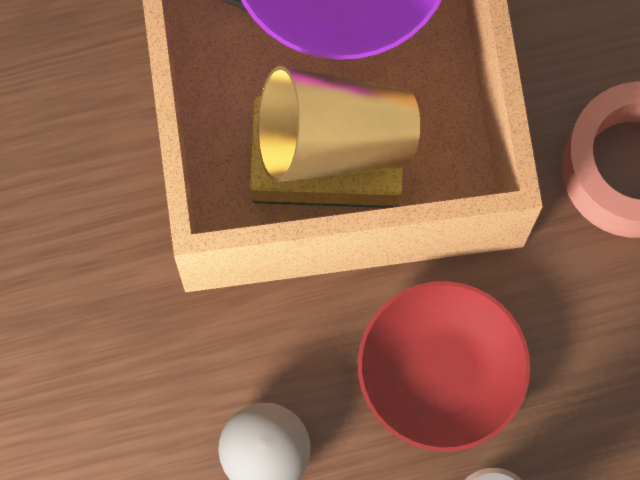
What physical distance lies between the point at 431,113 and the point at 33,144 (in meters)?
0.309

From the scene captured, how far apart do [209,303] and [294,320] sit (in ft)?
0.216

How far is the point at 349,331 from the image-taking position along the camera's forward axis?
1402 millimetres

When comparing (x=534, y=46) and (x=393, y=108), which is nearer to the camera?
(x=393, y=108)

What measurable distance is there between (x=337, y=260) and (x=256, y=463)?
6.54 inches

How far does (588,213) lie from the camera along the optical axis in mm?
1411

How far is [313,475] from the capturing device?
1376 millimetres

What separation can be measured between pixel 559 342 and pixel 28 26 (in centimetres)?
48.1

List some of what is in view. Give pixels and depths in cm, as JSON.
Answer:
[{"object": "cup", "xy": [333, 125], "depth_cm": 130.5}]

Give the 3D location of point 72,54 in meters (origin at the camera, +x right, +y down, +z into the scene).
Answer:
(-0.194, -0.145, 1.454)

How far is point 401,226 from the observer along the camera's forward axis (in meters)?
1.301

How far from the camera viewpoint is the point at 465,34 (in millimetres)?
1457

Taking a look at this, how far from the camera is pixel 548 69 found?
57.21 inches

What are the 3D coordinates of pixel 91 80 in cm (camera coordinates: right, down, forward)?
(-17.8, -12.4, 144.9)

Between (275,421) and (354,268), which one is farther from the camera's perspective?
(354,268)

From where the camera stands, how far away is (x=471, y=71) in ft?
4.755

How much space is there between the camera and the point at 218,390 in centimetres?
139.1
